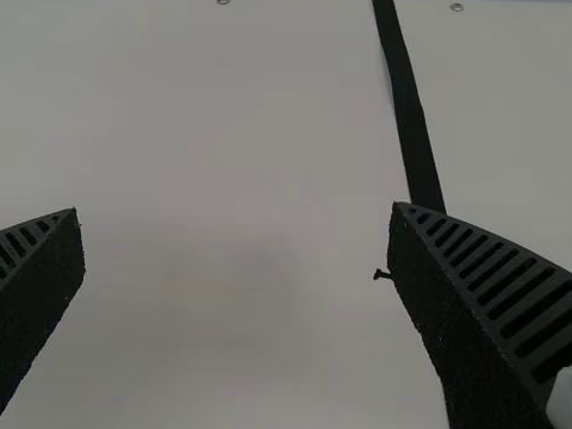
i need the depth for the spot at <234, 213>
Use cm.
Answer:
about 33.1 centimetres
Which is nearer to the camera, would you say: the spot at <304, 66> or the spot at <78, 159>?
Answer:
the spot at <78, 159>
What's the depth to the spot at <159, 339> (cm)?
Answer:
about 27.2 centimetres
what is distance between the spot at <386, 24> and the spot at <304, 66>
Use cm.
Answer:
about 11.3 centimetres
